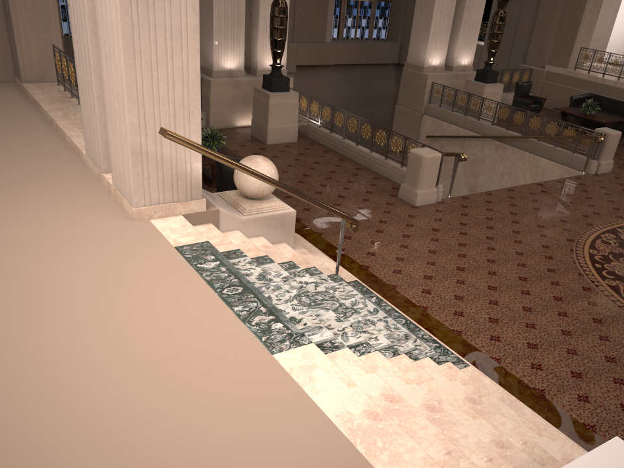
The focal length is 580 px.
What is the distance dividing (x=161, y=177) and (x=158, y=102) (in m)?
0.69

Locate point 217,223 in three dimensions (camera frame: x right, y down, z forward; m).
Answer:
(-0.99, -0.11, 6.13)

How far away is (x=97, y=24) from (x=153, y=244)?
2049 millimetres

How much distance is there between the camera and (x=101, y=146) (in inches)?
247

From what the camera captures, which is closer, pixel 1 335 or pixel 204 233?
pixel 1 335

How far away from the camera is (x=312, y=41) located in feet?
69.0

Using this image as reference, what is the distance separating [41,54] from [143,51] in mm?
5821

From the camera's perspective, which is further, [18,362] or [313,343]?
[313,343]

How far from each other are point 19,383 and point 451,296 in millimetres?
4806

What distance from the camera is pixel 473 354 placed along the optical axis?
225 inches

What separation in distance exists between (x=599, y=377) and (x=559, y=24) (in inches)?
574

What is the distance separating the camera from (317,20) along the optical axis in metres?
20.8

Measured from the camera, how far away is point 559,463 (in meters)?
3.83

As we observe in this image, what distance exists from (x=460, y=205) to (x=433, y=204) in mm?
459

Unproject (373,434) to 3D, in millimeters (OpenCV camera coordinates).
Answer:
(357, 1146, 3229)

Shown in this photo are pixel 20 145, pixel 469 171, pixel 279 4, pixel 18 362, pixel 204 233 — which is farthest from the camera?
pixel 469 171

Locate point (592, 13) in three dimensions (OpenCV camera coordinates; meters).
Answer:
(7.79, -6.06, 16.96)

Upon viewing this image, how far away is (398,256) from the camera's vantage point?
25.1 ft

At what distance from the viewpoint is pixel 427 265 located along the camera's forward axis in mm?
7489

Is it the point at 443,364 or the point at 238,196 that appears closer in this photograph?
the point at 443,364

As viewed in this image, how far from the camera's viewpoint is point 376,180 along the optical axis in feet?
34.1

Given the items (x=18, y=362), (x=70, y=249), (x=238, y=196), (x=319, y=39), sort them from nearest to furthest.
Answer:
(x=18, y=362) → (x=70, y=249) → (x=238, y=196) → (x=319, y=39)

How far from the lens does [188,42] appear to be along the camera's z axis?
532cm
